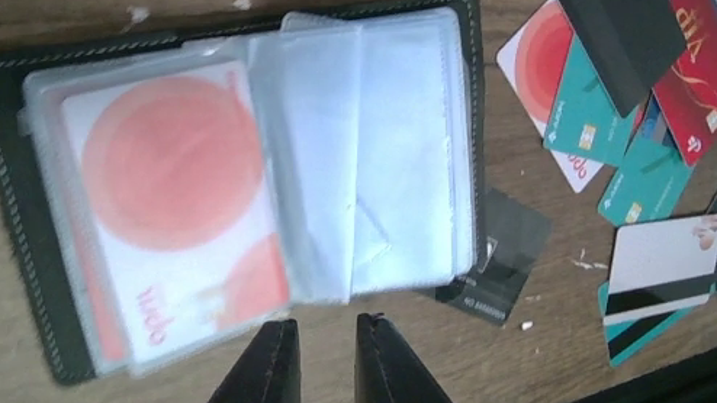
Would the fingertips stop short of the red circle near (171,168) with the gripper advancing 2 inches? Answer yes or no.
Yes.
Which way along the left-right axis of the frame is the hand from the white card near (662,271)?
Left.
Suppose the gripper doesn't move. Would the red card near (701,96) need to move left to come in line with it? Answer yes or no.
Yes.
The red card near (701,96) doesn't move. Which way, right or left, does the red circle need to travel in the image to reach it?
Right.
